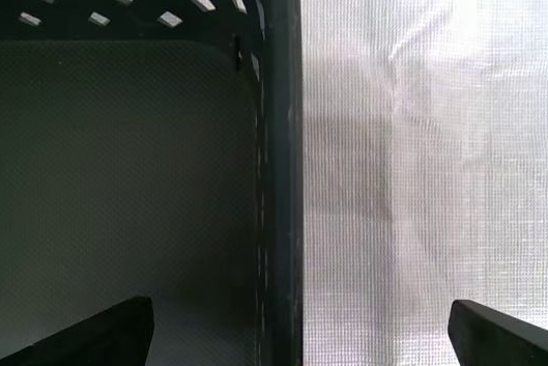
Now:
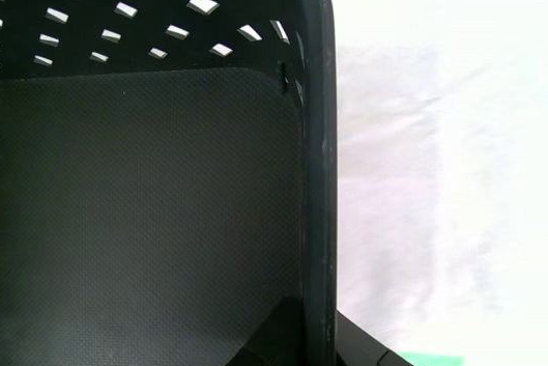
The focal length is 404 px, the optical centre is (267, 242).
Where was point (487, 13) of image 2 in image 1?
out of view
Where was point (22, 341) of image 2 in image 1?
out of view
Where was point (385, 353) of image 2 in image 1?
on the gripper
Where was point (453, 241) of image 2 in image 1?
out of view
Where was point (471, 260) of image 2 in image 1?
out of view
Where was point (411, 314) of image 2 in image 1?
out of view
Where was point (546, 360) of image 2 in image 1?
out of view
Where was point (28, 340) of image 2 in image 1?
out of view
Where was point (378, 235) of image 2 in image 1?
out of view
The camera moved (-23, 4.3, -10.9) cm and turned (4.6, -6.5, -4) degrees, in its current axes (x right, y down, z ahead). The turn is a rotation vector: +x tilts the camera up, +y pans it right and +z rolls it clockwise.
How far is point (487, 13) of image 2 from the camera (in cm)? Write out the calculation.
Same point in image 1: out of view, so can't triangulate
Estimated depth ≈ 24.4 cm
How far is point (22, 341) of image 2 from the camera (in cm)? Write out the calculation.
Same point in image 1: out of view, so can't triangulate
Estimated depth ≈ 18.1 cm
